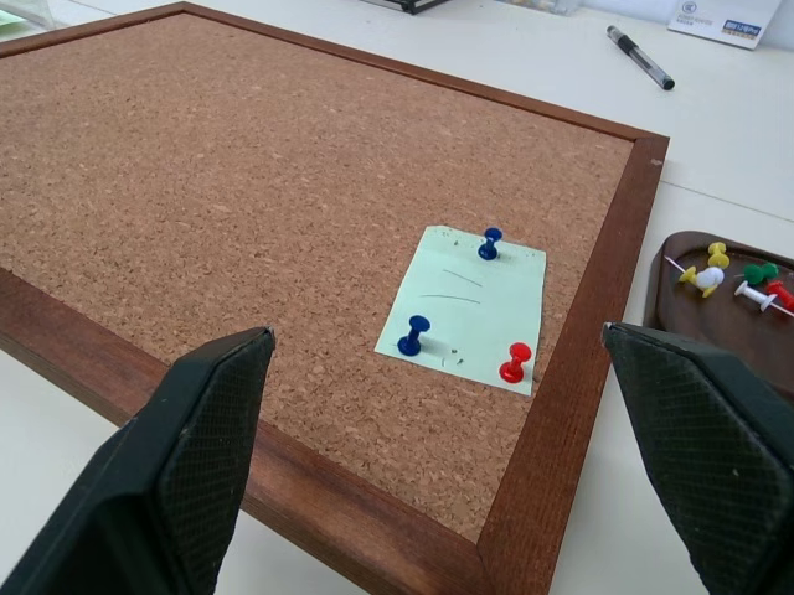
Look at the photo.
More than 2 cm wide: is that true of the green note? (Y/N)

Y.

